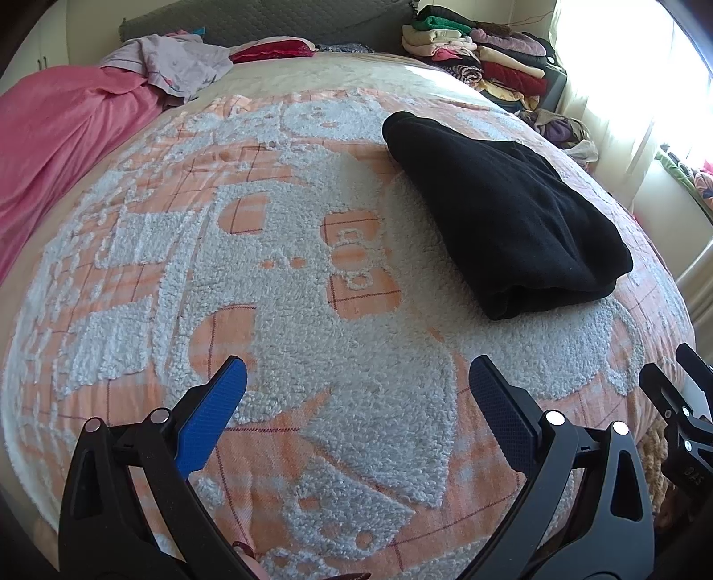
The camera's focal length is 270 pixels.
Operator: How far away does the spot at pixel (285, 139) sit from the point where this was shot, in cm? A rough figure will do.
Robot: 31
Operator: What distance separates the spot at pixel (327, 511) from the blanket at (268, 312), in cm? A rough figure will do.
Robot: 12
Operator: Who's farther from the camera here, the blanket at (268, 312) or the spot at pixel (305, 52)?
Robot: spot at pixel (305, 52)
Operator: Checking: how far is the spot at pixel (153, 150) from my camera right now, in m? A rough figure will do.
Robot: 0.31
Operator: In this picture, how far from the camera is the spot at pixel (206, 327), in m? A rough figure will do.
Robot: 0.15
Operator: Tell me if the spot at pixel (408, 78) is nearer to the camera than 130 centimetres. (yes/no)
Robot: Yes
